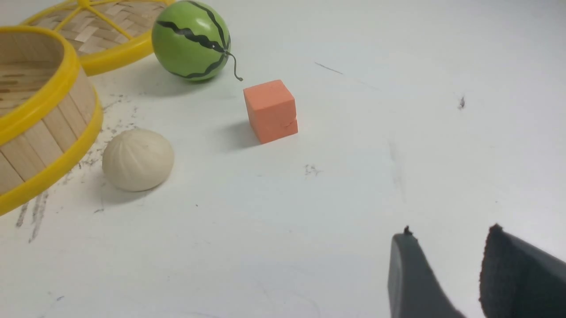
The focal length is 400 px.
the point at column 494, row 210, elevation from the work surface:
0.0 in
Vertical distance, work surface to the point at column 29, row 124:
2.2 in
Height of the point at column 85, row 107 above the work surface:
1.2 in
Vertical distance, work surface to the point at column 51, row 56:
1.7 in
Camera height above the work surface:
8.6 in
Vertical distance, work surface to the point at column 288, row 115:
0.8 in
